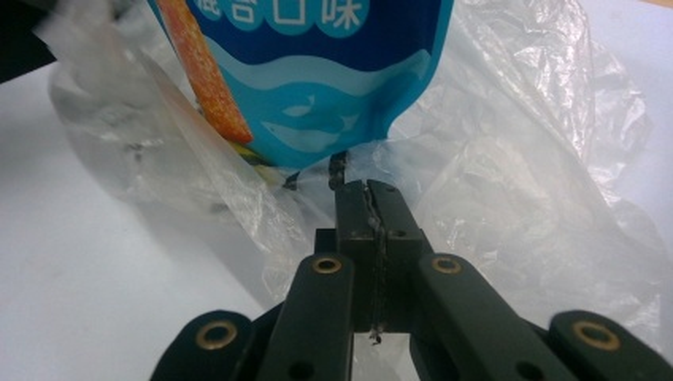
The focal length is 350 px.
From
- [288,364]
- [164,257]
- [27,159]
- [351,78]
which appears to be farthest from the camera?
[27,159]

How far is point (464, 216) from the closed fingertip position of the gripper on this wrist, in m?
0.072

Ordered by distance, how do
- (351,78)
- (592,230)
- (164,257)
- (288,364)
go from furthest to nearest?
(164,257), (592,230), (351,78), (288,364)

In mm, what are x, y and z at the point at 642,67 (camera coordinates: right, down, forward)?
(192, -77, 216)

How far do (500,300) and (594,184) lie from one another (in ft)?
0.476

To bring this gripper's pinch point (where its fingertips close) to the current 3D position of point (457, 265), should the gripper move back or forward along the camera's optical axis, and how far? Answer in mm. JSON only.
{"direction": "back", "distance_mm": 41}

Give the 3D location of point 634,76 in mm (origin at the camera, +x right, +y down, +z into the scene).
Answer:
(184, -70, 211)

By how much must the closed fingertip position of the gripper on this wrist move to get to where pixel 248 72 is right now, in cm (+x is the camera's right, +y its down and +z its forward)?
(-3.9, -4.8, 0.8)

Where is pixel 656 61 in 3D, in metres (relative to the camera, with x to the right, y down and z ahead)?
(0.203, -0.082, 0.218)

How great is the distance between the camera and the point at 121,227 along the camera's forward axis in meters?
0.182

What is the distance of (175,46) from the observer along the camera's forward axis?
5.77 inches

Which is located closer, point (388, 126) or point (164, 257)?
point (388, 126)

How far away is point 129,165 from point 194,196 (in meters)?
0.053

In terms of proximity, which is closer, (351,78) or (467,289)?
(467,289)

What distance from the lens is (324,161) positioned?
13.9 centimetres

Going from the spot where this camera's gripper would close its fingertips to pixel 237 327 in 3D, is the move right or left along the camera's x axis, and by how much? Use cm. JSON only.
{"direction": "left", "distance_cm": 2.5}

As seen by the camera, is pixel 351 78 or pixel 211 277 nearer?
pixel 351 78

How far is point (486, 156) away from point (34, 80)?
13.62 inches

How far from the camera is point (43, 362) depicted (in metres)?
0.144

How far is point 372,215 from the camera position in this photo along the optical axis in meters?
0.090

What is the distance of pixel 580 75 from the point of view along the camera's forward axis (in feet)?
0.671

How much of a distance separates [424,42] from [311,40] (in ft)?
0.113

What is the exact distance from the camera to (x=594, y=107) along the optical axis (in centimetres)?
19.3

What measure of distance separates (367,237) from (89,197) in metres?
0.189

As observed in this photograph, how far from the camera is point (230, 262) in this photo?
16.3 centimetres

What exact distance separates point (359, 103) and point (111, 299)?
14.2 cm

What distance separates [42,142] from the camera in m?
0.231
